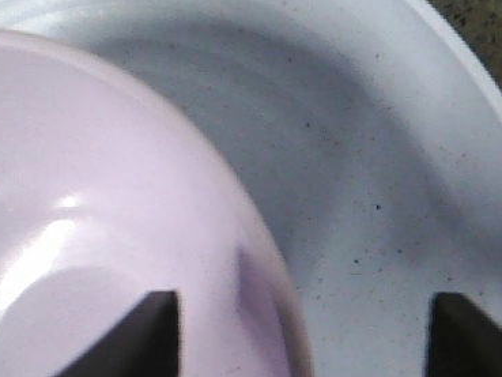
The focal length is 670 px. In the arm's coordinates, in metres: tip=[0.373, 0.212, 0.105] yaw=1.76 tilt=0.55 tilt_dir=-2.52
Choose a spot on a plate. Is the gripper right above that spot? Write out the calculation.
Plate: pixel (384, 159)
Spot straight below the gripper: (308, 341)
Gap right in the picture ≈ 0.010 m
Gap up in the picture ≈ 0.037 m
Picture right, in the arm's axes = (cos(yaw), sin(yaw)) = (cos(1.76), sin(1.76)) = (-0.188, 0.982)
Picture up, in the arm's axes = (-sin(yaw), cos(yaw)) = (-0.982, -0.188)
Move = gap right × picture right + gap up × picture up = 0.010 × (-0.188, 0.982) + 0.037 × (-0.982, -0.188) = (-0.038, 0.003) m
Target = tip + move = (0.373, 0.212) + (-0.038, 0.003) = (0.335, 0.215) m
Length of the move = √((-0.038)² + 0.003²) = 0.038 m
Lined up (within 0.02 m)? 0.038 ≥ 0.02, so no
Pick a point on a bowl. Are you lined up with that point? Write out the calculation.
Bowl: pixel (45, 193)
Spot straight below the gripper: (308, 341)
Gap right in the picture ≈ -0.066 m
Gap up in the picture ≈ 0.029 m
Picture right, in the arm's axes = (cos(yaw), sin(yaw)) = (cos(1.76), sin(1.76)) = (-0.188, 0.982)
Picture up, in the arm's axes = (-sin(yaw), cos(yaw)) = (-0.982, -0.188)
Move = gap right × picture right + gap up × picture up = -0.066 × (-0.188, 0.982) + 0.029 × (-0.982, -0.188) = (-0.016, -0.070) m
Target = tip + move = (0.373, 0.212) + (-0.016, -0.070) = (0.357, 0.142) m
Length of the move = √((-0.016)² + (-0.070)²) = 0.072 m
Lined up (within 0.02 m)? 0.072 ≥ 0.02, so no
